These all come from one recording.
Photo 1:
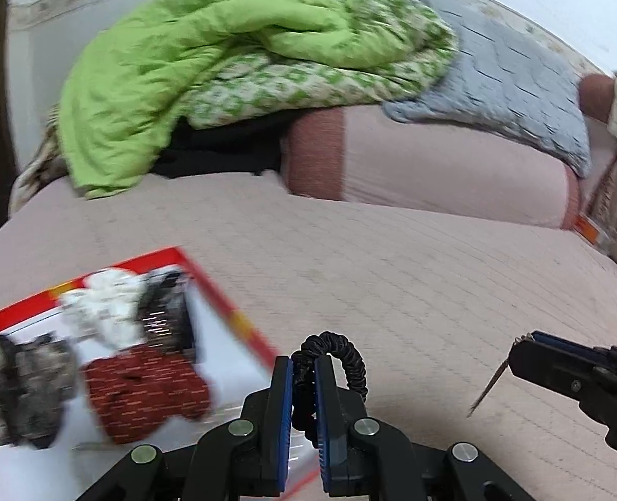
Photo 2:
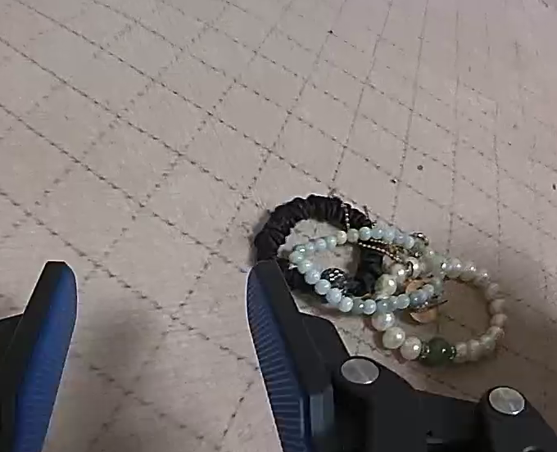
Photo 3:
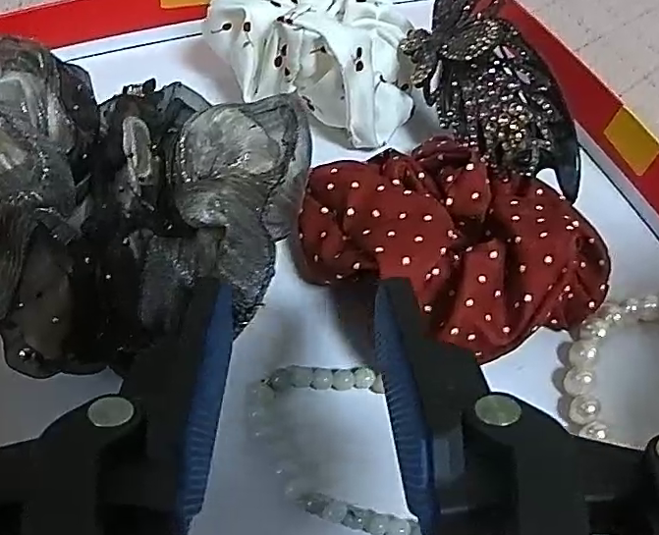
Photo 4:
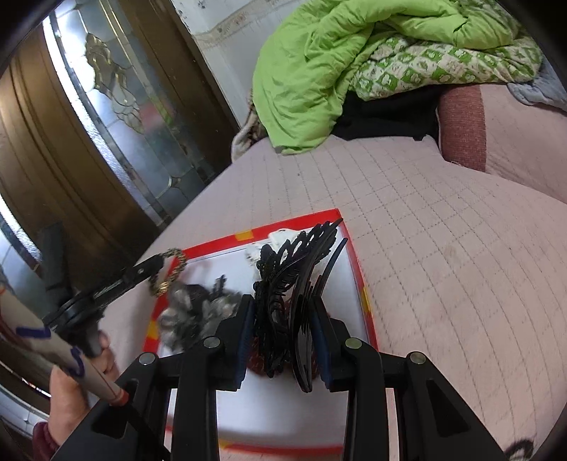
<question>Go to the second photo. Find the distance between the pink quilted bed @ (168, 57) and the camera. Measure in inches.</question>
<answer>10.3</answer>
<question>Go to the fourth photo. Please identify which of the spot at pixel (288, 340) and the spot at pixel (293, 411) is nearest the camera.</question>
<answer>spot at pixel (288, 340)</answer>
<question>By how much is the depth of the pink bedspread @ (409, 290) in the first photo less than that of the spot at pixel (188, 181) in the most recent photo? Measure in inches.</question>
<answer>19.8</answer>
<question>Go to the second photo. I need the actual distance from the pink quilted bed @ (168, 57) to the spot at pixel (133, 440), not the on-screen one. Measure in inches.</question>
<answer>7.8</answer>
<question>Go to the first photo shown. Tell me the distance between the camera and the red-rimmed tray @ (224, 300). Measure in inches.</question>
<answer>10.2</answer>
